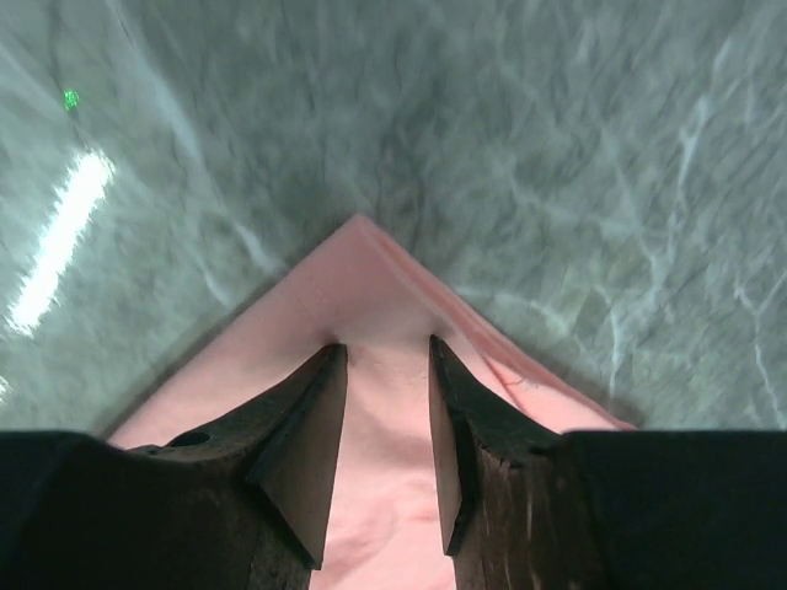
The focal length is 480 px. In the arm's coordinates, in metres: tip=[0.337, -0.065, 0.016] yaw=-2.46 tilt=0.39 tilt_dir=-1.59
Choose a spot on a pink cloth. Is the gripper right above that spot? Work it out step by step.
Pink cloth: pixel (359, 294)
Spot straight below the gripper: (380, 337)
Gap right in the image: about -0.006 m
Gap up in the image: about 0.018 m
Image right, in the arm's axes = (cos(yaw), sin(yaw)) = (cos(-2.46), sin(-2.46)) = (-0.777, -0.630)
Image up, in the arm's axes = (-sin(yaw), cos(yaw)) = (0.630, -0.777)
Move = gap right * image right + gap up * image up = -0.006 * (-0.777, -0.630) + 0.018 * (0.630, -0.777) = (0.016, -0.010) m
Target = tip + move = (0.337, -0.065) + (0.016, -0.010) = (0.353, -0.075) m
Length of the move = sqrt(0.016^2 + (-0.010)^2) = 0.019 m
Lined up (within 0.02 m)? 0.019 < 0.02, so yes
